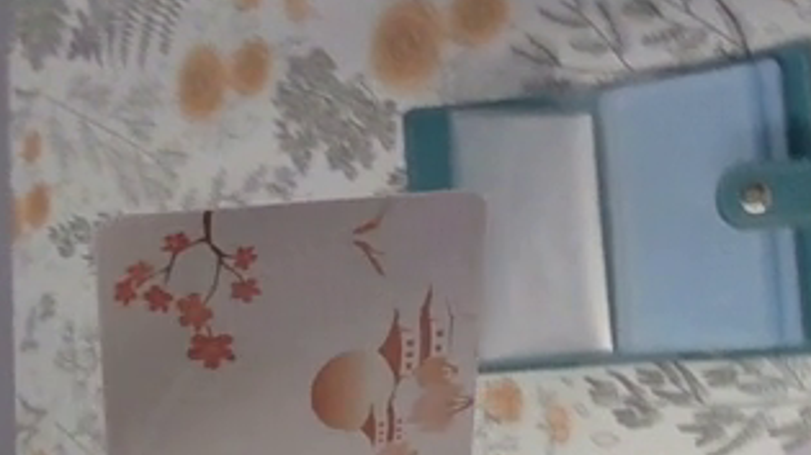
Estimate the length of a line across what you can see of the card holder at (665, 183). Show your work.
Actual size ≈ 10.0 cm
Edges: (614, 86), (661, 357)
Size in pixels = sqrt((661 - 614)^2 + (357 - 86)^2) = 275 px
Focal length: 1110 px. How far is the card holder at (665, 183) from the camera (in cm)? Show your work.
Depth = focal length * actual size / size in pixels = 1110 * 10.0 / 275 = 40.4 cm
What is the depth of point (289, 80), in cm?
54.6
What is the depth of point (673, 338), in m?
0.387
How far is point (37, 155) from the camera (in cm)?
70.8
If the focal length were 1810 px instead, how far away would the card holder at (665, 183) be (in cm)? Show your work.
Depth = focal length * actual size / size in pixels = 1810 * 10.0 / 275 = 65.8 cm
